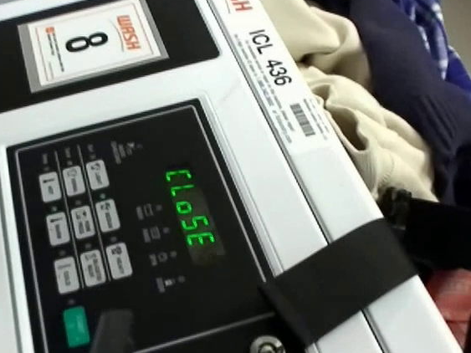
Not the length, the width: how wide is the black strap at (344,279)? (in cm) 3.9
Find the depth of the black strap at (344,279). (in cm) 32.5
